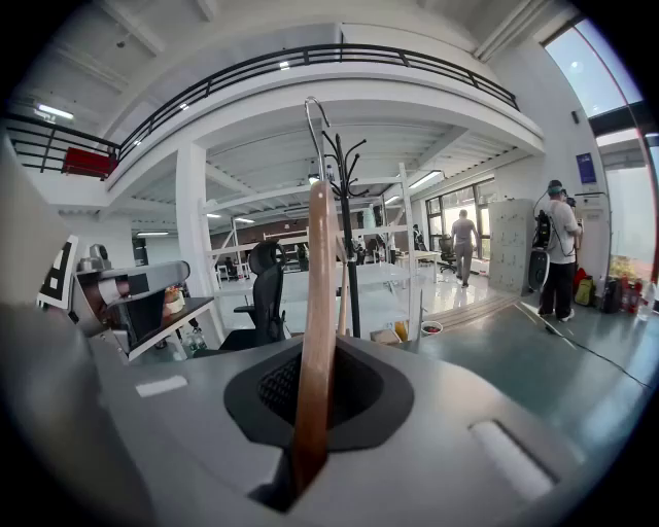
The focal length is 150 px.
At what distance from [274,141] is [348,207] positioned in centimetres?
184.4

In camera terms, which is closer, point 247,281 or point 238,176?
point 247,281

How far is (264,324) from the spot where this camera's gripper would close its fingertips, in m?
0.667

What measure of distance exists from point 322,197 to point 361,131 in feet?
8.116

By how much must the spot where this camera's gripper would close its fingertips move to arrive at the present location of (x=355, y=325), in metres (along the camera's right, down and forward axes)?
(0.174, 0.379, 0.850)

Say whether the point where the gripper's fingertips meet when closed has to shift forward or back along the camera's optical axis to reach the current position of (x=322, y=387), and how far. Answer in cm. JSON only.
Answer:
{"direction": "back", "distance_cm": 3.8}

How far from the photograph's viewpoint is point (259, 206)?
1.552m

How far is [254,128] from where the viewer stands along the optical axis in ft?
3.836

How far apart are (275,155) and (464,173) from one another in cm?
459.5

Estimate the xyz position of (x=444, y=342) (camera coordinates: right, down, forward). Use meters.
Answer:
(1.154, 0.840, 1.253)

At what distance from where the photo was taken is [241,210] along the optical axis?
1578 mm

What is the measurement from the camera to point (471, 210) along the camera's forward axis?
3.506m

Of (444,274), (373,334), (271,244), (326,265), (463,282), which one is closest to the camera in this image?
(326,265)

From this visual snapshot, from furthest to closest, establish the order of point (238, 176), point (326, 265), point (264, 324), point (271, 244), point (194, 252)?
1. point (238, 176)
2. point (194, 252)
3. point (271, 244)
4. point (264, 324)
5. point (326, 265)

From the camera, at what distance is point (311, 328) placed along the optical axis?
0.265 feet

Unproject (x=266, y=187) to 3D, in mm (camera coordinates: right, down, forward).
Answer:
(-1502, -1684, 3332)

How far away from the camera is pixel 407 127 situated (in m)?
1.659

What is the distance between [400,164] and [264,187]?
3167 millimetres

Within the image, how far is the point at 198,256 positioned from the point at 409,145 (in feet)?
11.159

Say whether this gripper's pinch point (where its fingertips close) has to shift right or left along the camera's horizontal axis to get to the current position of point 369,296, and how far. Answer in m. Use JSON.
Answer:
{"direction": "right", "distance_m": 0.480}

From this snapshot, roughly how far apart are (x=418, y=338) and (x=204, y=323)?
2257mm

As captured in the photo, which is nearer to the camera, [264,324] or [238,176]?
[264,324]

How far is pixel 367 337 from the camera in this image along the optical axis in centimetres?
156.5

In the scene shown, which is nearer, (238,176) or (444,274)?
(238,176)

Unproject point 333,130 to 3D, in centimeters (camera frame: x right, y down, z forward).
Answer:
(4.2, -172.7, 173.1)

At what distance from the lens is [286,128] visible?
1.573 metres

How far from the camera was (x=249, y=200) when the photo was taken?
4.056 ft
